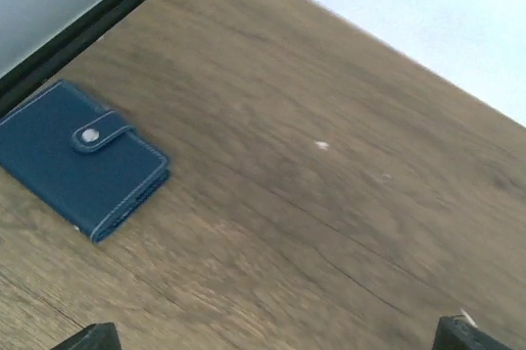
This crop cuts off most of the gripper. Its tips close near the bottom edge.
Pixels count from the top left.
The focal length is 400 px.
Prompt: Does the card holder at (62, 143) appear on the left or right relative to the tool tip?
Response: Left.

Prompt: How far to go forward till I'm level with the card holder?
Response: 7.6 inches.

